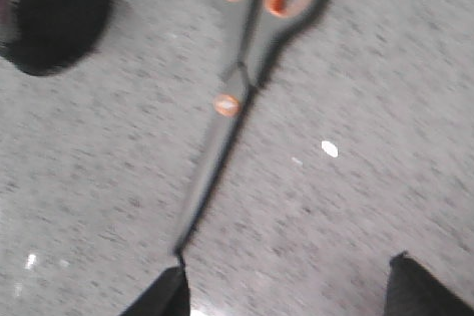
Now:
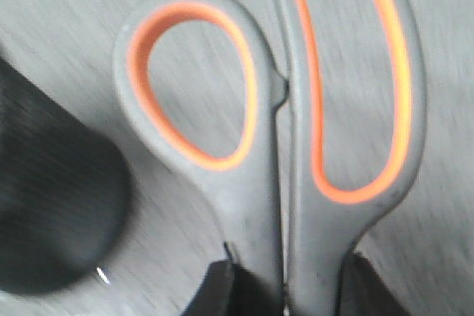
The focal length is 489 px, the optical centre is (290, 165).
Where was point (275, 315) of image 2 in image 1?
moved
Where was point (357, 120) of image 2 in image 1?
out of view
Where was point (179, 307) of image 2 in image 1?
[144, 60]
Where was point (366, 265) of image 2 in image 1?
on the gripper
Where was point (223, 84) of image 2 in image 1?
out of view
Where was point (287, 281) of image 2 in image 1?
moved
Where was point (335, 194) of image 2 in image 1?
moved
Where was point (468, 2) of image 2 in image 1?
out of view
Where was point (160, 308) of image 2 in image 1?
[131, 63]
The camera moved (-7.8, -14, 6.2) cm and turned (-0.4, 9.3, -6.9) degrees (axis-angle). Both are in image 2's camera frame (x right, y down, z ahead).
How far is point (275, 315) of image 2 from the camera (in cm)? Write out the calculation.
Match in image 1: it moved, so can't triangulate
Depth by eye ≈ 10.7 cm
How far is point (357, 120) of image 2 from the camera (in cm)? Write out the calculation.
Match in image 1: out of view, so can't triangulate
Depth by eye ≈ 23.8 cm
